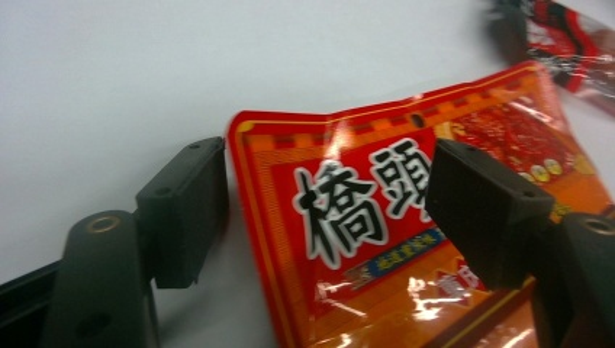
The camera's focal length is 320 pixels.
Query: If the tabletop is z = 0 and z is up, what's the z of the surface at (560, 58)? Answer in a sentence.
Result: It's 16 millimeters up.
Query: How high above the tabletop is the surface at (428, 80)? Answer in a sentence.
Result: It's 0 millimeters up.
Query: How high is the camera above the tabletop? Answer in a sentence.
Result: It's 99 millimeters up.
